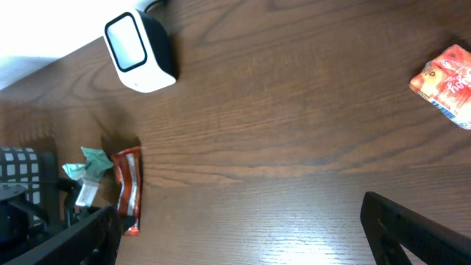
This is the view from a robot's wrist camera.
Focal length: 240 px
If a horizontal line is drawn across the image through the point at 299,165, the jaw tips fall below it.
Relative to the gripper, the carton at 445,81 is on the right.
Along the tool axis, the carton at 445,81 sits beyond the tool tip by 6.7 inches.
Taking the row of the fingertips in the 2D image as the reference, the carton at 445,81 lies above it.
